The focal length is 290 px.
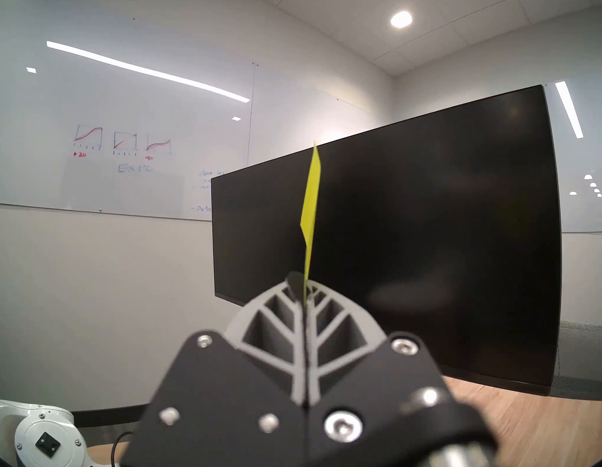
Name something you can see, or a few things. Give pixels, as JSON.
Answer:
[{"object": "note", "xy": [310, 202]}]

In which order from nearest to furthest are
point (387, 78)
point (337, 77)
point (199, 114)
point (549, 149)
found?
point (549, 149) < point (199, 114) < point (337, 77) < point (387, 78)

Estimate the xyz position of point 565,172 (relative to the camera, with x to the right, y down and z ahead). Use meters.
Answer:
(2.048, -0.441, 1.867)

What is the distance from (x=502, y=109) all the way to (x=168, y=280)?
1.810m

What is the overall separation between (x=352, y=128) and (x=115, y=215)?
220.0 cm

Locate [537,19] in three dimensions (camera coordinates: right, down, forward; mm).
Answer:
(2074, -1821, 1847)

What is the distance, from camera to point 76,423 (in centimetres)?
137.4

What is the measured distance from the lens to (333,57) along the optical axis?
101.03 inches

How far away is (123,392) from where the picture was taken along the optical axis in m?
1.564

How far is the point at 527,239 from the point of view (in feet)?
0.965

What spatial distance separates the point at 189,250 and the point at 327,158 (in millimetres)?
1503

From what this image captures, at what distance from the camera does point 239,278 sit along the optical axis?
75.8 centimetres

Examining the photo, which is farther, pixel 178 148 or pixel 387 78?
pixel 387 78

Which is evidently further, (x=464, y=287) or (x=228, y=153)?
(x=228, y=153)

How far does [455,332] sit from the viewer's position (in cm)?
36.3

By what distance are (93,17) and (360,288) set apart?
6.762ft

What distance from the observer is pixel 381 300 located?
444 millimetres

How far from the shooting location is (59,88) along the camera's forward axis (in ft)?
4.134
